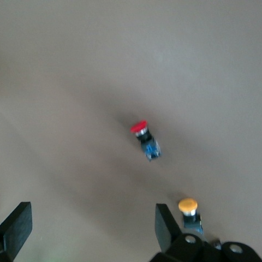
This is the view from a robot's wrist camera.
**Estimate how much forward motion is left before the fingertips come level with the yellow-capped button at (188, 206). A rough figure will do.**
About 0.27 m

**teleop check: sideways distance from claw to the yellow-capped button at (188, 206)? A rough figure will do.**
Right by 0.18 m

